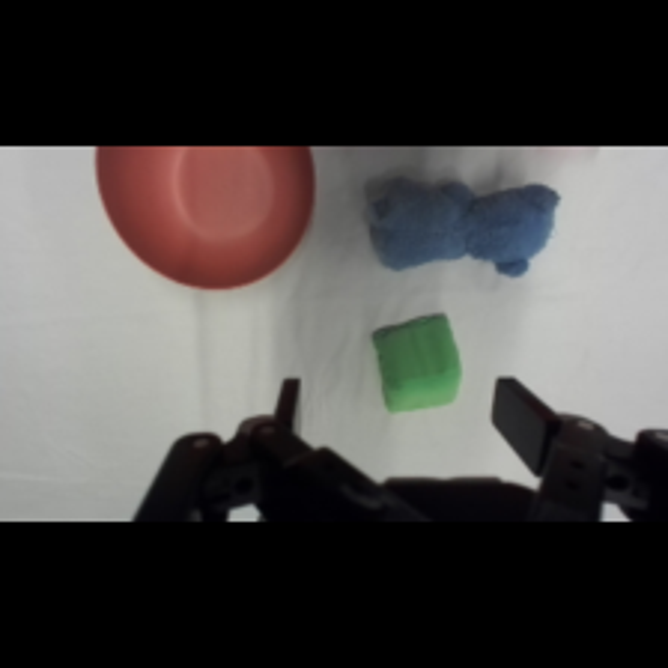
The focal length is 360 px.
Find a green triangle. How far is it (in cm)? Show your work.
Position in the image: (416, 365)
Edges: (410, 319), (427, 407)
Span in the image = sqrt((427 - 410)^2 + (407 - 319)^2) = 90 px
Actual span ≈ 9.5 cm
Distance from the camera = focal length * actual span / span in the image = 360 * 9.5 / 90 = 38.0 cm
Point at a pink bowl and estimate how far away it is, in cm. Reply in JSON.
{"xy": [207, 213], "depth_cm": 35.6}
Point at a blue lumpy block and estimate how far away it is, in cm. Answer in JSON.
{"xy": [463, 228], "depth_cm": 31.3}
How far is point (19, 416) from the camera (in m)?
0.432
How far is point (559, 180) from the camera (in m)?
0.351
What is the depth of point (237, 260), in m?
0.352
